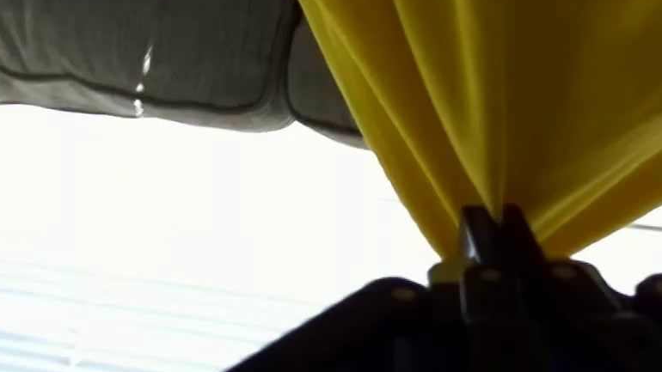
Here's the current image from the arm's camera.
the depth at the surface at (x=163, y=100)? Answer: 23.0 inches
Can you tell how far the surface at (x=101, y=64) is from the camera? Answer: 22.9 inches
How far into the scene is the surface at (x=259, y=308), counting from the camera? Answer: 34.6 inches
how far away is the surface at (x=191, y=115) from the camera in this shot Answer: 23.4 inches
Is the surface at (x=359, y=233) further back in the scene than the surface at (x=140, y=78)? Answer: Yes
Report the depth value at the surface at (x=298, y=21). Answer: 21.6 inches
